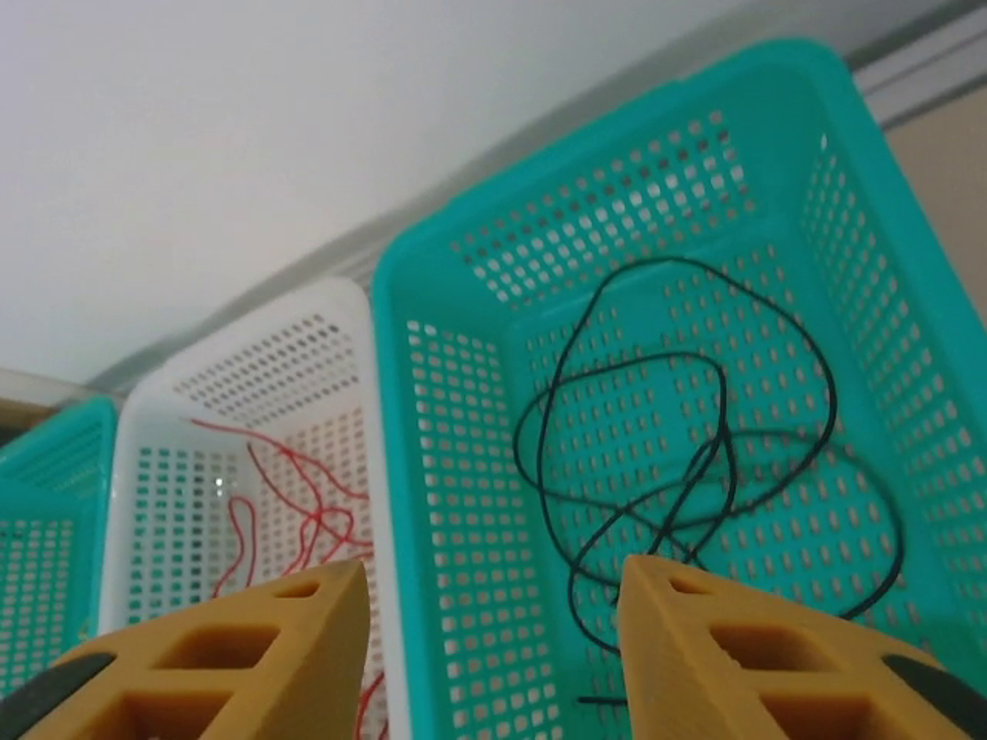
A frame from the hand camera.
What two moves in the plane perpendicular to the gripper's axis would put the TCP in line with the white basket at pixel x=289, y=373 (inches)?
In the gripper's own frame, pointing the fingers straight at the white basket at pixel x=289, y=373 calls for a shift of 6.3 inches to the left and 5.6 inches down.
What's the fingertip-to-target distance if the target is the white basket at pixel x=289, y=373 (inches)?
Right now, the white basket at pixel x=289, y=373 is 16.0 inches from the gripper tips.
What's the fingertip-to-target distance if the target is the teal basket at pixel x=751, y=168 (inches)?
Right now, the teal basket at pixel x=751, y=168 is 12.0 inches from the gripper tips.
